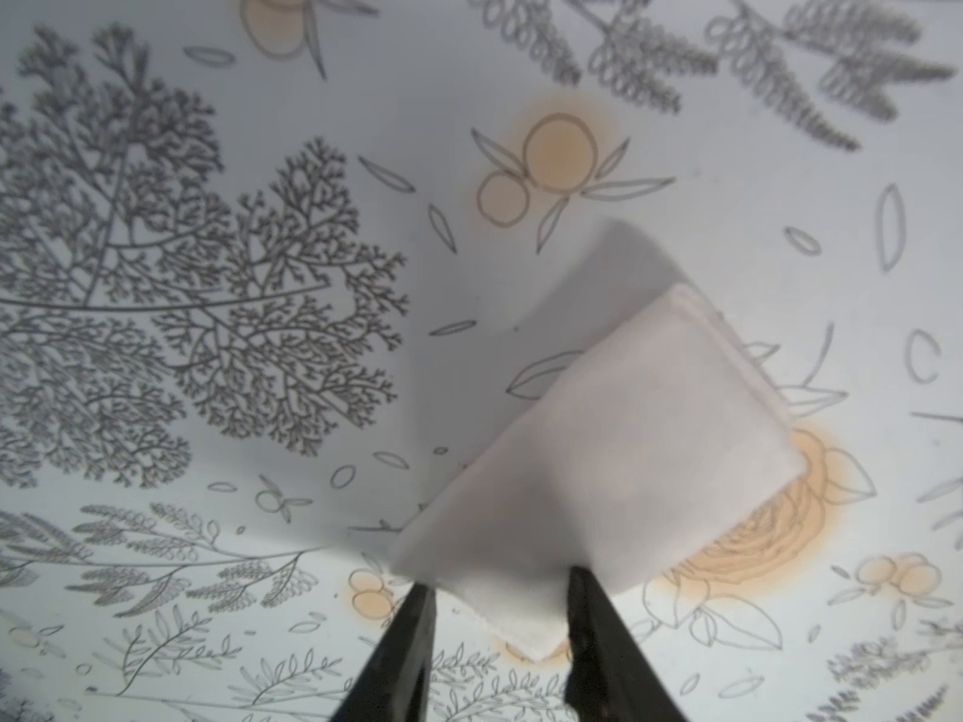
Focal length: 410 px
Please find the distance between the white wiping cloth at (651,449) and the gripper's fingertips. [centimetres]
The white wiping cloth at (651,449) is 4.7 cm away.
